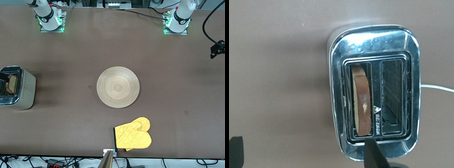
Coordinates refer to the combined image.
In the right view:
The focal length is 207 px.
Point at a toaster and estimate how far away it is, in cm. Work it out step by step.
Location: (374, 94)
Opposite edges: (331, 96), (420, 87)
Apparent size = sqrt((420 - 331)^2 + (96 - 87)^2) = 89 px
Actual size: about 15.6 cm
Distance = focal length * actual size / apparent size = 207 * 15.6 / 89 = 36.3 cm
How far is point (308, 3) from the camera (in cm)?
49.8
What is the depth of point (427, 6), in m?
0.496
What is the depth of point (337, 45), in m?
0.338
